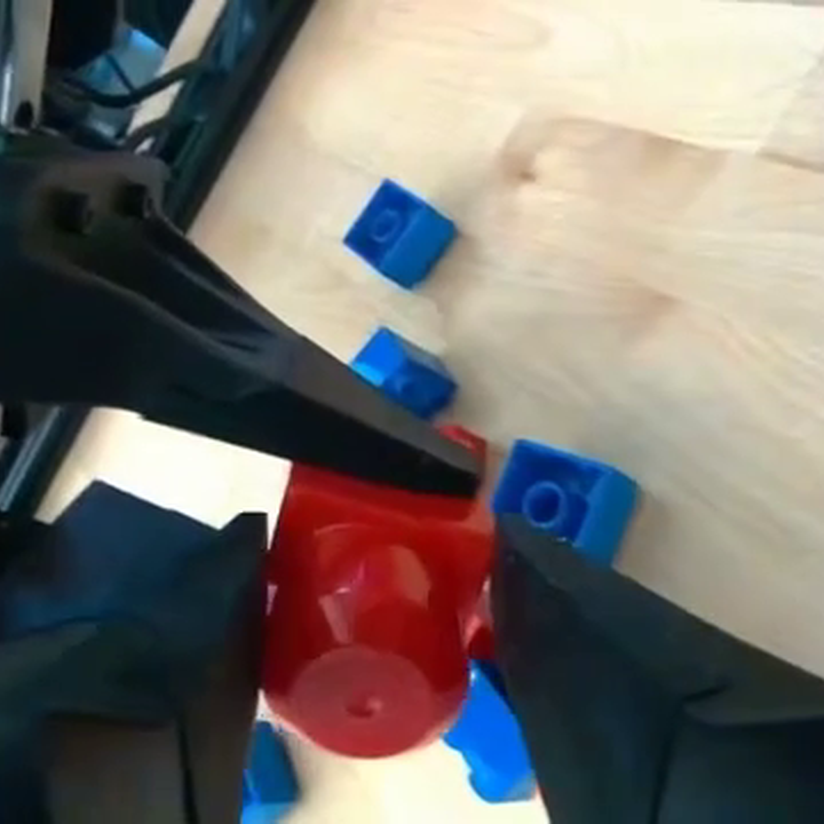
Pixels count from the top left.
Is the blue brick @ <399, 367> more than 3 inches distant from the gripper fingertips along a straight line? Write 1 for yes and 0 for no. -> 1
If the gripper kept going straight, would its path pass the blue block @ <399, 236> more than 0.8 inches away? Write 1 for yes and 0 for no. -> 1
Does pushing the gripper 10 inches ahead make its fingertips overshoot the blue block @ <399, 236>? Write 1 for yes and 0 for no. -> 1
